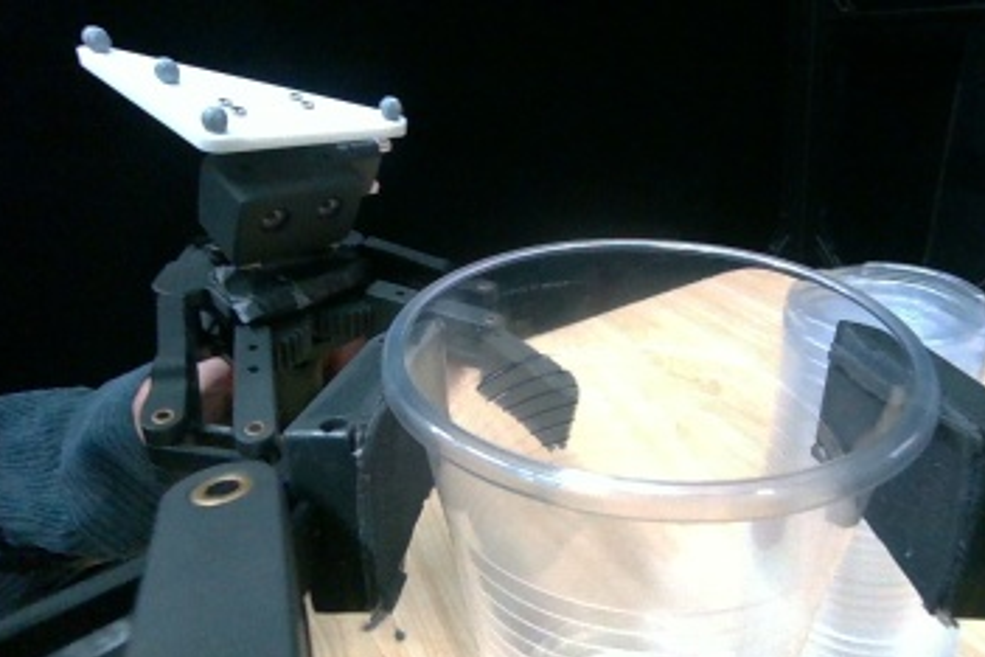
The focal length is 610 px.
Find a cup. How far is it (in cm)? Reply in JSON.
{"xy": [585, 380], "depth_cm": 12.7}
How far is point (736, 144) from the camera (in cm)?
122.0
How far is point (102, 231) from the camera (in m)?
0.708
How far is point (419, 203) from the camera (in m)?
0.895
